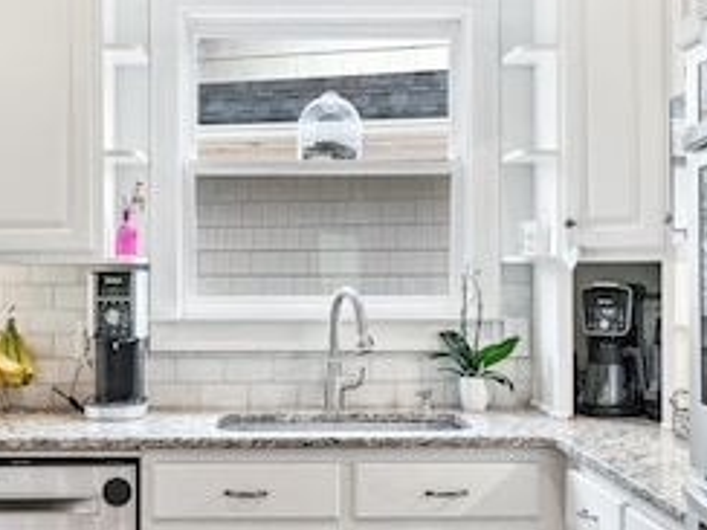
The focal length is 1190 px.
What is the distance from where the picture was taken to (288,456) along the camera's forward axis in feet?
9.45

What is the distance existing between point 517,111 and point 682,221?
764 mm

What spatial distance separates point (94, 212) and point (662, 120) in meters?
1.49

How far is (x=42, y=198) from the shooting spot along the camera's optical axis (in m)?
3.14

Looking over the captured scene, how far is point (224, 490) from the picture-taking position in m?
2.86

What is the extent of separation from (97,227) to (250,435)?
2.40 feet

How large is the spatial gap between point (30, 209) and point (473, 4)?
143cm

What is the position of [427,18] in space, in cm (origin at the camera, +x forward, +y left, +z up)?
(359, -22, 73)

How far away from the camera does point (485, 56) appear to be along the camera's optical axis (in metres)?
3.56

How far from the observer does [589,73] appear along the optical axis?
315cm

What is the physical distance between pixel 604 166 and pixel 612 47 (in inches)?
12.1

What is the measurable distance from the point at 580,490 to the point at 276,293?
119 cm

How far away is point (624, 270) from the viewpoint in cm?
346

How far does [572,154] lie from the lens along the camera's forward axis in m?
3.15

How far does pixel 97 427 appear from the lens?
3007mm

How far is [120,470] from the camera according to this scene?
2.86m

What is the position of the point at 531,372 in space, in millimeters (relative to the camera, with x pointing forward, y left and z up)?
(3521, -523, -319)

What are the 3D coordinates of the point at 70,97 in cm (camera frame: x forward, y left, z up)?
(315, 75, 44)
